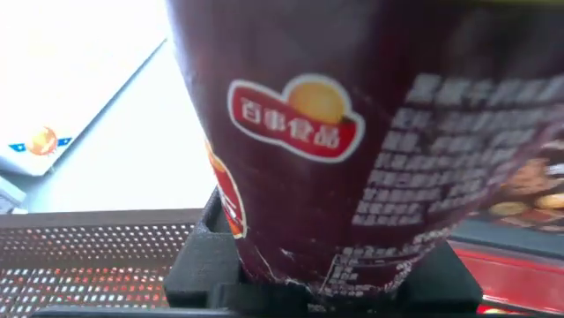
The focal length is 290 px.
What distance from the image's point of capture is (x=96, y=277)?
1.149ft

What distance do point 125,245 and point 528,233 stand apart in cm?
39.2

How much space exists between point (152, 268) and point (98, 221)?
0.088m

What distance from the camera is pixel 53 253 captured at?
1.144 feet

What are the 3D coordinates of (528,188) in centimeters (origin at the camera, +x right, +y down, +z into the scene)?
(16.3, 1.7, 18.9)

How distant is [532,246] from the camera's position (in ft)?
0.673

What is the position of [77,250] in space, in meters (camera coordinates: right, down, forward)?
(-0.250, 0.106, 0.344)

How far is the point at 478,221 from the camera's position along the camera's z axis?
0.728 feet

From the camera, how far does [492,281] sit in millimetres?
218

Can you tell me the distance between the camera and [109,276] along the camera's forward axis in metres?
0.351

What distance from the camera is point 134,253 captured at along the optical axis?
1.133 feet

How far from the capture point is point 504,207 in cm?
20.7

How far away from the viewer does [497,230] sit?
21.5cm

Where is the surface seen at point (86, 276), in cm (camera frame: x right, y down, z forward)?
(-24.3, 14.0, 35.2)

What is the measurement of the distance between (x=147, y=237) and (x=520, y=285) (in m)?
0.351
